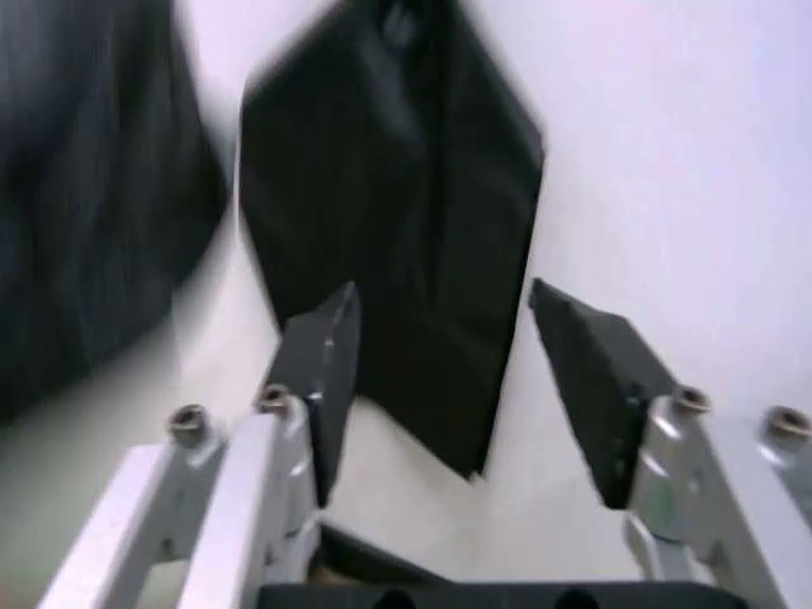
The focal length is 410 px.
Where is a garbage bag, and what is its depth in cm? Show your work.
Location: (390, 155)
Endpoints: (240, 201), (526, 249)
Size in the image = sqrt((526 - 240)^2 + (249 - 201)^2) = 290 px
Actual size: about 29.0 cm
Distance = focal length * actual size / size in the image = 410 * 29.0 / 290 = 41.0 cm
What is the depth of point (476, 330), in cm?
39.1
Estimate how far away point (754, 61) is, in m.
0.323
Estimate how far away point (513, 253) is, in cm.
36.3
